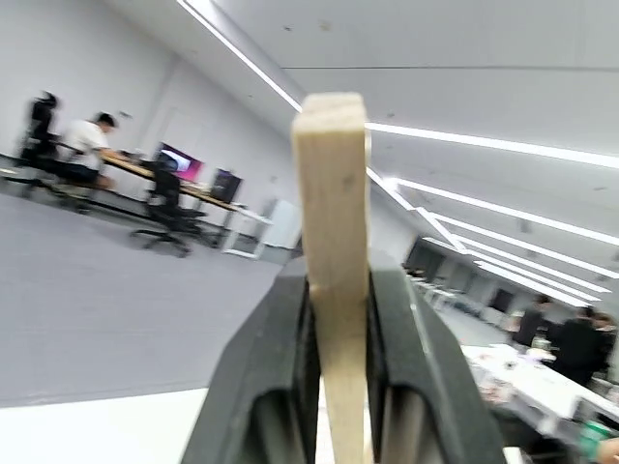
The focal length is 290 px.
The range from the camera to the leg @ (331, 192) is 6 centimeters.
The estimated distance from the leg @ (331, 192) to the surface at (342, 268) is 2 centimeters.
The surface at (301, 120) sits 6 centimeters from the camera.
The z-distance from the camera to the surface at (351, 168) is 6 centimeters.
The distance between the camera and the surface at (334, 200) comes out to 6 centimeters.
